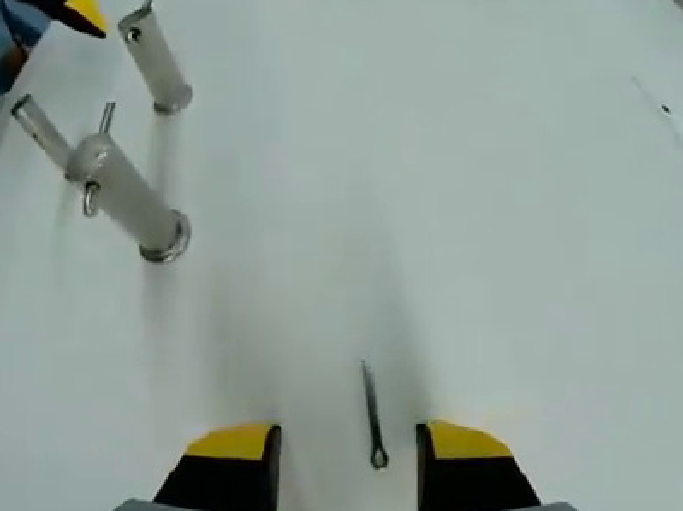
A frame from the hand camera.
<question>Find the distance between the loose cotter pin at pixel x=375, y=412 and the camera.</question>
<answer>122 millimeters</answer>
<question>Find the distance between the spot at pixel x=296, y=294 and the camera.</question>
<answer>140 millimeters</answer>
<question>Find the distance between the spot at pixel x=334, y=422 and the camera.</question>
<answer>121 millimeters</answer>
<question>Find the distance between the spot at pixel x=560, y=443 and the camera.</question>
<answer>114 millimeters</answer>
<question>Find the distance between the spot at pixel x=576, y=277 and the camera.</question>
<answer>141 millimeters</answer>
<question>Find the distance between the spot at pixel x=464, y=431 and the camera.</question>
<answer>95 millimeters</answer>
